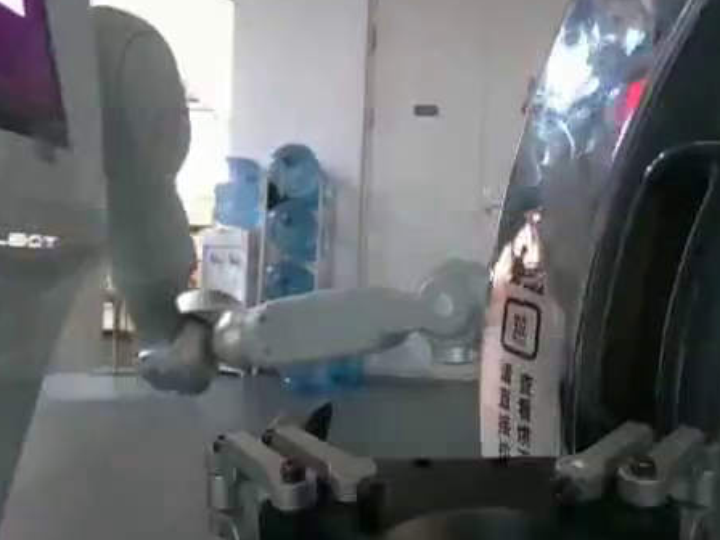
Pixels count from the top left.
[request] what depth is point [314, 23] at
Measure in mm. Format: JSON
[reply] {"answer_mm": 3275}
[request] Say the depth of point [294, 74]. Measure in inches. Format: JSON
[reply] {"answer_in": 129.8}
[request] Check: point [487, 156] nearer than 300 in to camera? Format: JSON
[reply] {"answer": true}
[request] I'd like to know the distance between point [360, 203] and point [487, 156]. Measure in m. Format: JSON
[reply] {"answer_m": 0.795}
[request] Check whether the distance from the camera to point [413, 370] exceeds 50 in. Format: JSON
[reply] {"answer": true}
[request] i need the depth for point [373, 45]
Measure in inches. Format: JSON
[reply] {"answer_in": 126.5}
